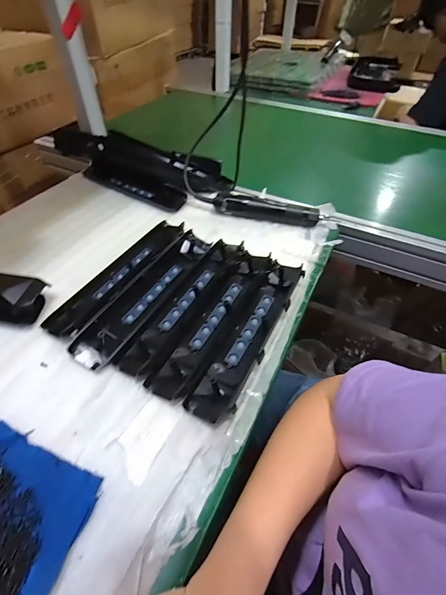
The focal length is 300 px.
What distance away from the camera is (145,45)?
1233 millimetres

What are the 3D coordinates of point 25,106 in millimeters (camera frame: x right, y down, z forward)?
(-668, -645, 1022)

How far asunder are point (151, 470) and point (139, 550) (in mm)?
60

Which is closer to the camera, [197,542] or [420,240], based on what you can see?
[197,542]

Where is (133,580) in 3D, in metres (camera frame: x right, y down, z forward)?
(-0.072, 0.226, 0.243)

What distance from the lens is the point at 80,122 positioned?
651 mm

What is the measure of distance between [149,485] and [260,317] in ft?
0.773

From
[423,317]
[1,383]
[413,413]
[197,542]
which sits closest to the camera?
[413,413]

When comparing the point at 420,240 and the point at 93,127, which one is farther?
the point at 93,127

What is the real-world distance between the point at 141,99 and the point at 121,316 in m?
1.294

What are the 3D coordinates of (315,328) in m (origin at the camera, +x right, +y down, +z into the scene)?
(0.348, 0.118, 1.144)

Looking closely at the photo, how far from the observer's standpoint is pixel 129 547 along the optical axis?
0.254m

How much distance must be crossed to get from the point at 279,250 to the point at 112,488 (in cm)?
40.3

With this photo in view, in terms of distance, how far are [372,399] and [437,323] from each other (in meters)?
1.439

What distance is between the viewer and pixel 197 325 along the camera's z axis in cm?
40.7

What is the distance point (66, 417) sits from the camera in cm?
32.8

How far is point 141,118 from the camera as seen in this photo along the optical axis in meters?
1.094

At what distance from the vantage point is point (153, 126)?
111.8cm

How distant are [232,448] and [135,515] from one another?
106 mm

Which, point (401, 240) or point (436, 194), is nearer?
point (401, 240)

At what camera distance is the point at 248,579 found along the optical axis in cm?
24.3

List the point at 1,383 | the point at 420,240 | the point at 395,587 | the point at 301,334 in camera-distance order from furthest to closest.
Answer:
the point at 301,334 > the point at 420,240 > the point at 1,383 > the point at 395,587

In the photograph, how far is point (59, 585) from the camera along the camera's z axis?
23.9 cm
